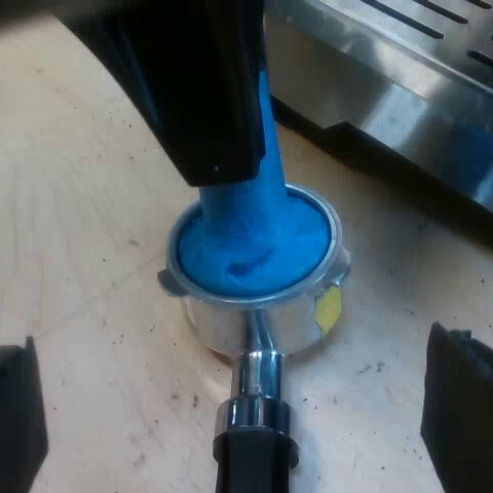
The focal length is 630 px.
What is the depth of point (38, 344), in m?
0.233
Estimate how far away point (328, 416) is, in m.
0.209
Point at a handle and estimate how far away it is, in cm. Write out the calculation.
Position in the image: (256, 457)
Edges: (217, 460), (297, 460)
Size in the image = 297 − 217 = 80 px
Physical size ≈ 2.4 cm
Depth = focal length × physical size ÷ size in the image = 630 × 2.4 ÷ 80 = 18.9 cm
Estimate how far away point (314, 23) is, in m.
0.259
